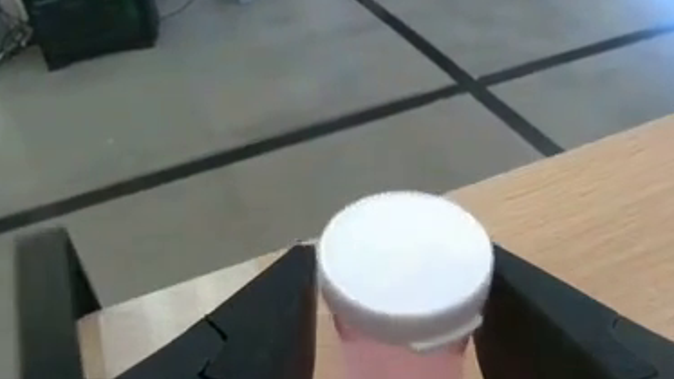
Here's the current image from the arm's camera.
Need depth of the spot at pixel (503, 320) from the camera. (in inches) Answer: I'd say 3.4 in.
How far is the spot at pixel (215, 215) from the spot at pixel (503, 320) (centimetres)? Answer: It's about 157.7 cm.
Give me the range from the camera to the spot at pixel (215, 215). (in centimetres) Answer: I'd say 162.2 cm.
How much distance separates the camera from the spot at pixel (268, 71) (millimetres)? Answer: Estimated at 2229 mm.
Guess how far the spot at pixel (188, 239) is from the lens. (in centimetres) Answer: The camera is 155.9 cm from the spot at pixel (188, 239).
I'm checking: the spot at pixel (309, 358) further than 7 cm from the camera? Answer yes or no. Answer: yes
